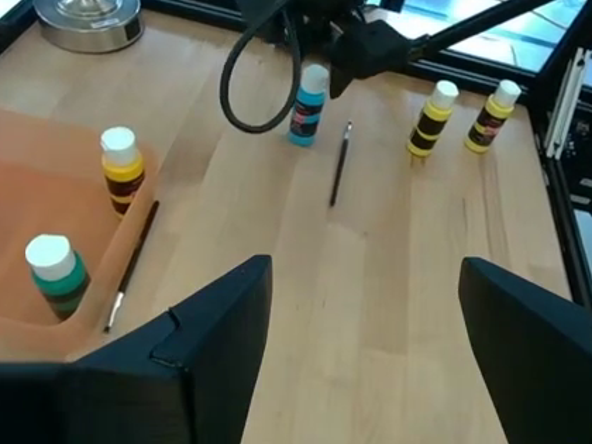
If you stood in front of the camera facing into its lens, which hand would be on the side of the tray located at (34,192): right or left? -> Right
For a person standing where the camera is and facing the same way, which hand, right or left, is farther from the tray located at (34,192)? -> Right
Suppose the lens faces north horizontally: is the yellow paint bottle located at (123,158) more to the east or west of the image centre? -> West
